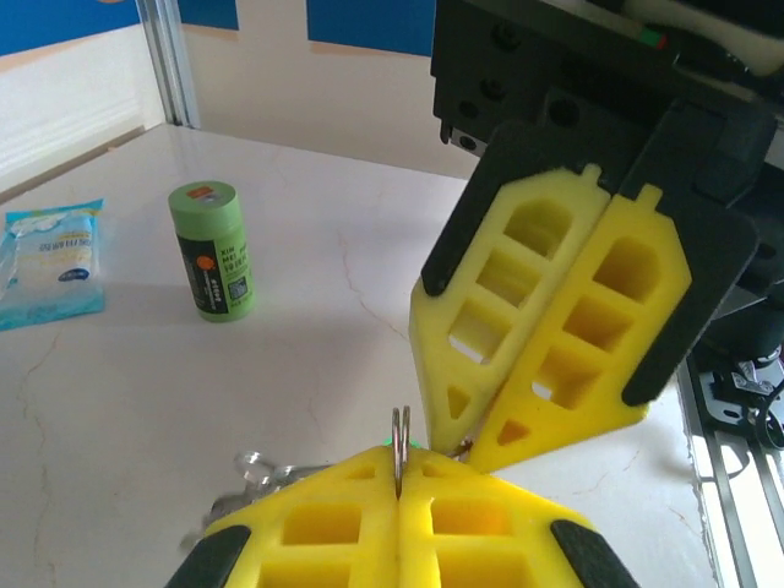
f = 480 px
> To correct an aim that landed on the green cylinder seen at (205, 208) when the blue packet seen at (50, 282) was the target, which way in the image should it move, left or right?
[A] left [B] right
[A] left
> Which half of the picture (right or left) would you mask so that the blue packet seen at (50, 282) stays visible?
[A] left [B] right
[B] right
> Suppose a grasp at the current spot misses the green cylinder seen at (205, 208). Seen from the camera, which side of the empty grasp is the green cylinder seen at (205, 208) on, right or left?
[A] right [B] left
[B] left
